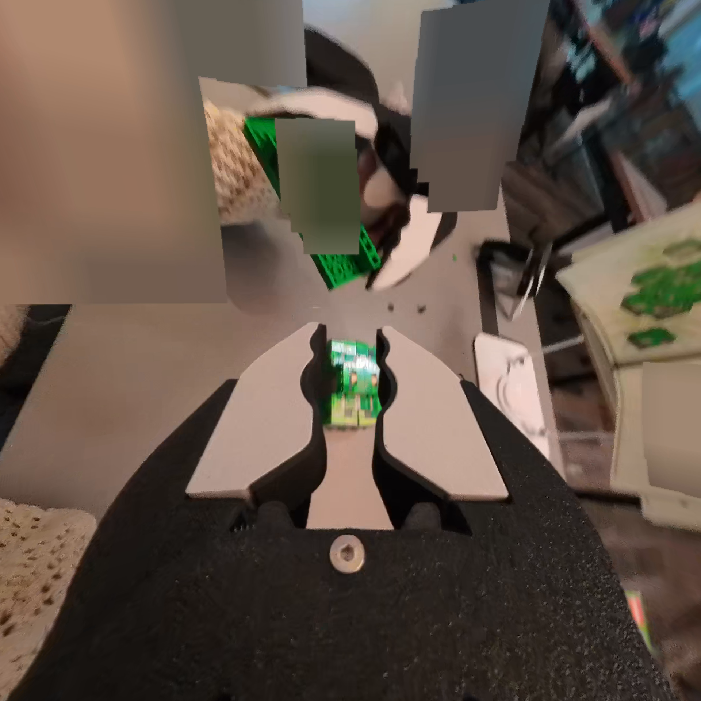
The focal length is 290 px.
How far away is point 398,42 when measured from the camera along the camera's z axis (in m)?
0.81

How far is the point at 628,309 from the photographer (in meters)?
0.35

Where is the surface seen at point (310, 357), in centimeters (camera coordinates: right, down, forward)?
(-1.4, 0.3, 10.3)

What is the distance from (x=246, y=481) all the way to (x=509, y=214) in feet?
9.83

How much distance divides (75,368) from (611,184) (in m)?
2.42

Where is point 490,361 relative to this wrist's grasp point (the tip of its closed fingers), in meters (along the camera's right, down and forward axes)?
(0.256, 0.030, 0.394)

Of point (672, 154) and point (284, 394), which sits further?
point (672, 154)

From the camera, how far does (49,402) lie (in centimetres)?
24.2

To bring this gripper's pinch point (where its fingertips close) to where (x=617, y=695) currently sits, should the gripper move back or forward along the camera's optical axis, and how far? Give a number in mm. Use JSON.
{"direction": "back", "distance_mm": 107}

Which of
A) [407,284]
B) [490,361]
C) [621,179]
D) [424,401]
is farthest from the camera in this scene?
[621,179]

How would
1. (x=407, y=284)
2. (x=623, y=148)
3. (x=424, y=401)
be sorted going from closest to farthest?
(x=424, y=401)
(x=407, y=284)
(x=623, y=148)

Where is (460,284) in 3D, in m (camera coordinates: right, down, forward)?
(0.214, -0.127, 0.569)

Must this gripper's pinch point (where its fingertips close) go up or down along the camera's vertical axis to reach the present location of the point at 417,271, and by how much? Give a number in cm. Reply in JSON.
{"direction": "up", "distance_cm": 12.9}

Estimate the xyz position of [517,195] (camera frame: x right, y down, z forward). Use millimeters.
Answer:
(1518, -1409, 2668)

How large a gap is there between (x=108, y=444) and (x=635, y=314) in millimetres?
566

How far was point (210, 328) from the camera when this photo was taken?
1.054 feet

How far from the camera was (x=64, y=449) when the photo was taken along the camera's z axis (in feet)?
0.78

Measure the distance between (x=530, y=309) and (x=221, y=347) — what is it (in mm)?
657

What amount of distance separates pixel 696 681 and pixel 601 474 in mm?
1234

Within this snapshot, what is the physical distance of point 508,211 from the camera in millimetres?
2485

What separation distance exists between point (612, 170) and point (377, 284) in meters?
5.61

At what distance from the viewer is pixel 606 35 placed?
7.580 ft

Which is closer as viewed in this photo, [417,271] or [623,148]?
[417,271]

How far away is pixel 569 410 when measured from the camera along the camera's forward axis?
1.98m

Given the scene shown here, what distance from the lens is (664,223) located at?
375 mm

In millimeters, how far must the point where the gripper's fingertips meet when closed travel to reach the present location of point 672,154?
5429

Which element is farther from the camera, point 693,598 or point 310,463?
point 693,598
